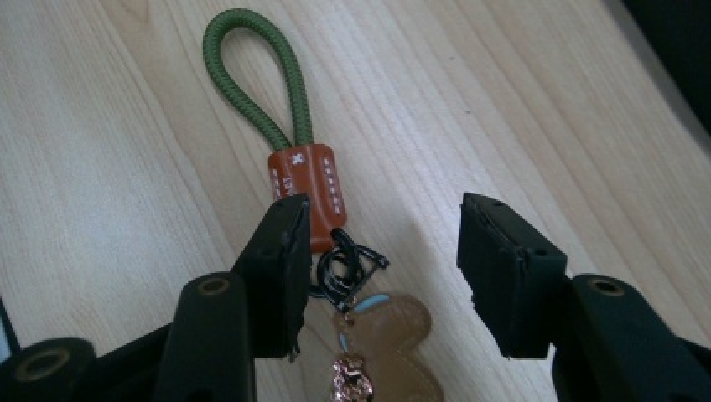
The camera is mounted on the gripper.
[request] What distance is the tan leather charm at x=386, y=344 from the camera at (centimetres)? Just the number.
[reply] 13.3
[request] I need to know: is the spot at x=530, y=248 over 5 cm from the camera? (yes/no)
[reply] Yes.
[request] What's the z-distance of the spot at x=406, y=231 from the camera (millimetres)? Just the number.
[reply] 142
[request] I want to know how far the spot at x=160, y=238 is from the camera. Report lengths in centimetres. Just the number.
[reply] 14.4
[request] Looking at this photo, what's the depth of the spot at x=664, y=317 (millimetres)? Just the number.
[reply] 136
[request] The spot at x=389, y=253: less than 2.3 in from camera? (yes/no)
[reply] No.
